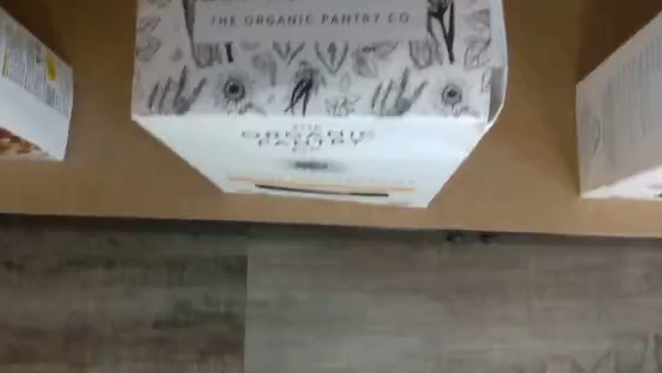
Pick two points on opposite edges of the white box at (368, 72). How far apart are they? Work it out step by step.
True size ~ 12.2 cm
Edges: (135, 63), (504, 78)
Size in the image = sqrt((504 - 135)**2 + (78 - 63)**2) = 369 px
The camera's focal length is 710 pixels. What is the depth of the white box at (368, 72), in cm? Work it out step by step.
Distance = focal length * true size / size in the image = 710 * 12.2 / 369 = 23.5 cm
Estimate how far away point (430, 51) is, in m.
0.226
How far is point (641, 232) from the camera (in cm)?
40.0
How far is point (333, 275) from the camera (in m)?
0.478
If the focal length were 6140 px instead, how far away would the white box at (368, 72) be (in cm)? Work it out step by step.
Distance = focal length * true size / size in the image = 6140 * 12.2 / 369 = 203.0 cm
